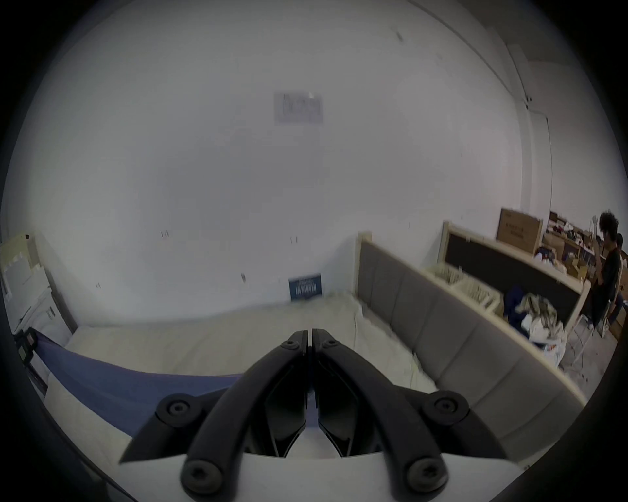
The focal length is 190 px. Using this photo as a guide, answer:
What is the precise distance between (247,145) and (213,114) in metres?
0.217

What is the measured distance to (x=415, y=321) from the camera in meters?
0.537

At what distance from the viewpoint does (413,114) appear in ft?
2.727

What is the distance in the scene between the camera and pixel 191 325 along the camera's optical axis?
0.761 metres

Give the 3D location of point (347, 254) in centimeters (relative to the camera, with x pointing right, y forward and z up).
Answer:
(18.3, 100.0, -1.5)

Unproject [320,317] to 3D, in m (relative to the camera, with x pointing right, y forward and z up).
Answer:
(0.030, 0.817, -0.301)

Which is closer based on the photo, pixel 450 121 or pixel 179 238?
pixel 179 238

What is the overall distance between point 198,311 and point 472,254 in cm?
180.6

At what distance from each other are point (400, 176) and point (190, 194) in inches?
42.52

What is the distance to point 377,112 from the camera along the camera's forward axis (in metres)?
0.772

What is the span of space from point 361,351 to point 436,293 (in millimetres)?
332

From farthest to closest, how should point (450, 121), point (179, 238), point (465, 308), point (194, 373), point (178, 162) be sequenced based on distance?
point (450, 121)
point (179, 238)
point (178, 162)
point (194, 373)
point (465, 308)

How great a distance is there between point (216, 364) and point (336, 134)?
3.651 feet

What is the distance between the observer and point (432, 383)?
403mm

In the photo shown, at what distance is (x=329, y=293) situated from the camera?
3.288 ft

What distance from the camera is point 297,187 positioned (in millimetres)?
799

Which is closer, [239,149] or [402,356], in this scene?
[402,356]

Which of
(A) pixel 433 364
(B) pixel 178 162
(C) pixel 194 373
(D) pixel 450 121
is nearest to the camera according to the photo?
(A) pixel 433 364

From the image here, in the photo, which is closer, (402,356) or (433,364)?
(433,364)

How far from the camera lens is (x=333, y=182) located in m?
0.842

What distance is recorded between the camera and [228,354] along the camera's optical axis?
610 millimetres

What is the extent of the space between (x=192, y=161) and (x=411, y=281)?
966 millimetres

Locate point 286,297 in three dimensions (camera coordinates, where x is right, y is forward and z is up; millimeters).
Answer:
(-150, 972, -250)
